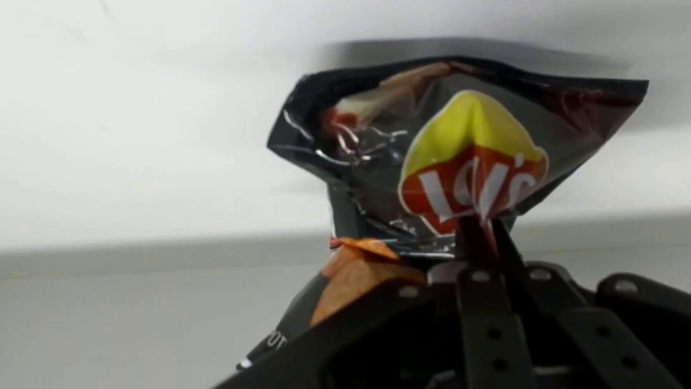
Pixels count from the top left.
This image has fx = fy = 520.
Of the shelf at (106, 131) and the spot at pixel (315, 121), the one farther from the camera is the shelf at (106, 131).
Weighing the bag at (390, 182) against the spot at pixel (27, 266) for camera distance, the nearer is the bag at (390, 182).
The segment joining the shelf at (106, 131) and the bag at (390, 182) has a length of 14 cm.
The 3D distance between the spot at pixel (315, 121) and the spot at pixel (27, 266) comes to 37 cm.
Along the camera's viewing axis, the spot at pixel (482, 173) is 14 cm out.
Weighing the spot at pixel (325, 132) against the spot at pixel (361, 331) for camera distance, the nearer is the spot at pixel (361, 331).
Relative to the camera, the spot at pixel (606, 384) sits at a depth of 8 cm.
